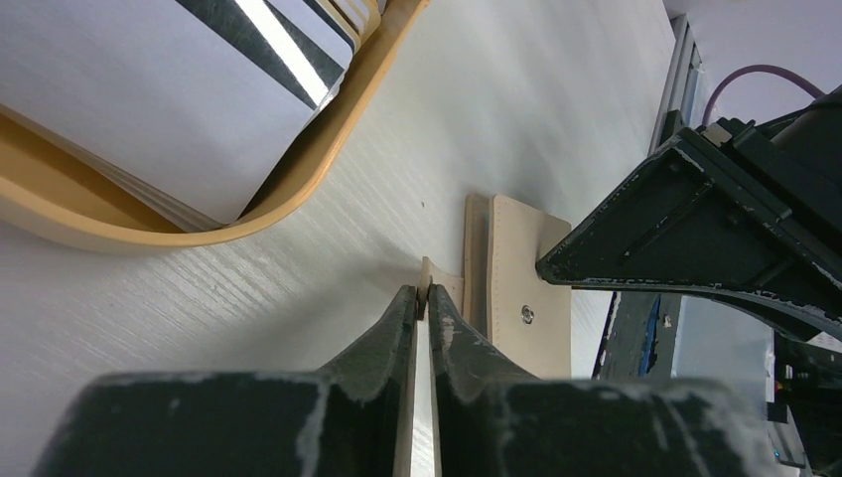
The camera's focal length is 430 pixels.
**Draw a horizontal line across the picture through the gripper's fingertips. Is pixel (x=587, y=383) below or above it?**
below

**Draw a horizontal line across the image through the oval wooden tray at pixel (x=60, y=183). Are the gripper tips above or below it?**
below

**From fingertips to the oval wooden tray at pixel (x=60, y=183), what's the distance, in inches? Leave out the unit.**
4.0

